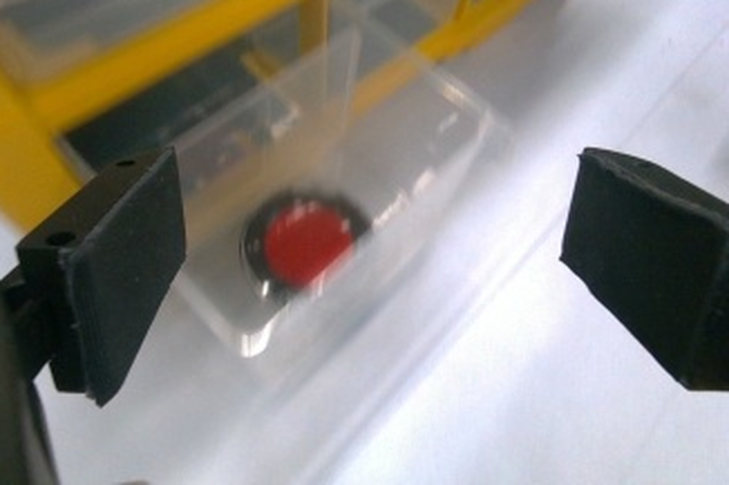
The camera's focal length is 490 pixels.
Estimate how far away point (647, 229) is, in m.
0.081
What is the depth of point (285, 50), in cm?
25.2
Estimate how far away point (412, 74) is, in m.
0.195
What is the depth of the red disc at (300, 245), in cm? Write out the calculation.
Real size ≈ 3.9 cm
Edges: (274, 272), (334, 212)
Size in the image = √((334 − 274)² + (272 − 212)²) = 85 px
Depth = focal length × real size / size in the image = 490 × 3.9 / 85 = 22.5 cm
